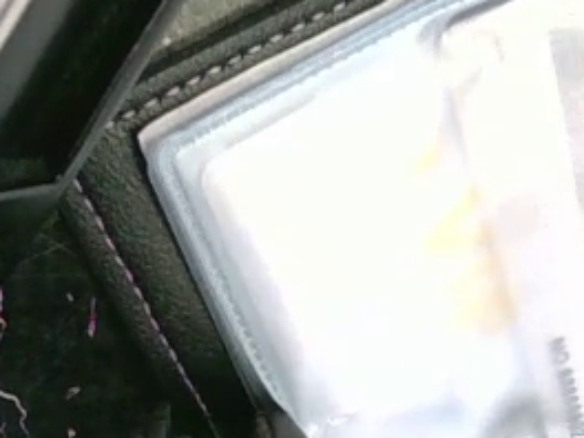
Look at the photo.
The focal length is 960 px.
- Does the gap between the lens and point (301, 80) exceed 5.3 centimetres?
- yes
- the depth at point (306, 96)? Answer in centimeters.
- 12.7 centimetres
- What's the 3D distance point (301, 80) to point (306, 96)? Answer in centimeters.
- 0.2 centimetres
